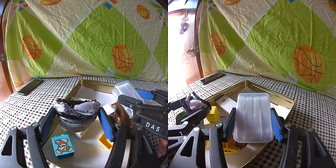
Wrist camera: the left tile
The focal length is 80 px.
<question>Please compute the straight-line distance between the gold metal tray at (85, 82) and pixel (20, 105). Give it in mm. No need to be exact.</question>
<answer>280</answer>
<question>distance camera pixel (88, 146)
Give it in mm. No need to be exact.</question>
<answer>124</answer>
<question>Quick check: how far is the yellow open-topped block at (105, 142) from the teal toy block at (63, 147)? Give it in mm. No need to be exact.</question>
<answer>73</answer>
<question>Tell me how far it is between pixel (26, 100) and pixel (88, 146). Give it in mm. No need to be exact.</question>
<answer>279</answer>
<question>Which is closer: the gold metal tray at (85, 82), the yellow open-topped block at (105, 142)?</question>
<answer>yellow open-topped block</answer>
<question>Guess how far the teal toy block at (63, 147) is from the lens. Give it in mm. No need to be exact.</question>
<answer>95</answer>
